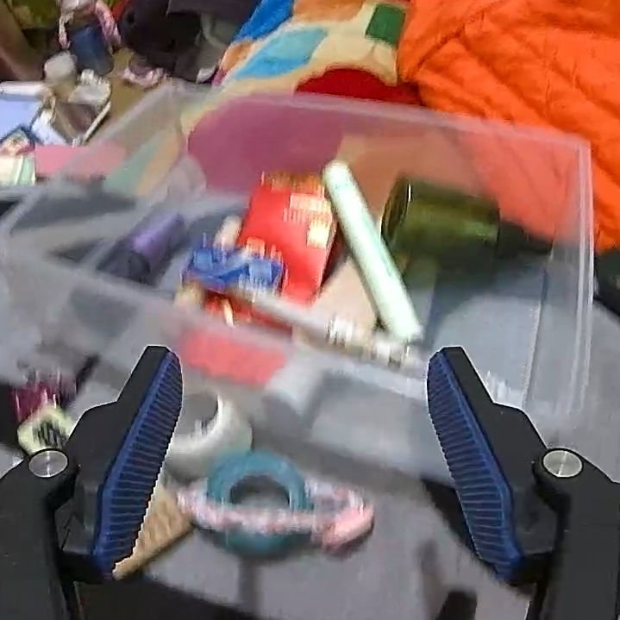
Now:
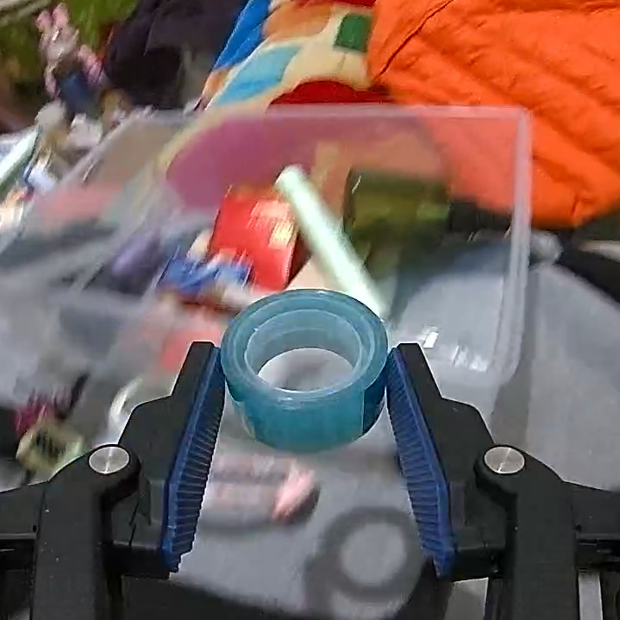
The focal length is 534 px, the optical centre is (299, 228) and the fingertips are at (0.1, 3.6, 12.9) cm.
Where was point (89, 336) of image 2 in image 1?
[100, 318]
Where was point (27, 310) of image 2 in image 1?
[31, 281]
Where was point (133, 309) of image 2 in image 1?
[152, 294]
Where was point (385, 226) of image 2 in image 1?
[423, 237]
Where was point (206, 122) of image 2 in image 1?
[229, 99]
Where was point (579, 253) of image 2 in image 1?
[617, 292]
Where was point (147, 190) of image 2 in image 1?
[168, 165]
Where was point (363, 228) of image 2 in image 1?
[405, 238]
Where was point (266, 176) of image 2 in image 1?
[297, 166]
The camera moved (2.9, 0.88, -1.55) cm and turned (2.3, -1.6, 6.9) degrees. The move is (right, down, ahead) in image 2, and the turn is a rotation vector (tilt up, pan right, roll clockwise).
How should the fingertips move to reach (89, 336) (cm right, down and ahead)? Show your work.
In image 1: (100, 318)
Lens distortion: too large to triangulate
Depth by eye ≈ 23.4 cm
Right of the camera ≈ -9.9 cm
Down from the camera ≈ 5.1 cm
From the fingertips = (right, down, depth) - fingertips = (-9.9, 5.1, 23.4) - (0.1, 3.6, 12.9) = (-10.0, 1.5, 10.5) cm
Between the fingers? no
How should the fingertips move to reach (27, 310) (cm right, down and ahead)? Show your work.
In image 1: (31, 281)
Lens distortion: too large to triangulate
Depth by eye ≈ 24.2 cm
Right of the camera ≈ -13.7 cm
Down from the camera ≈ 4.2 cm
From the fingertips = (right, down, depth) - fingertips = (-13.7, 4.2, 24.2) - (0.1, 3.6, 12.9) = (-13.8, 0.6, 11.3) cm
Between the fingers? no
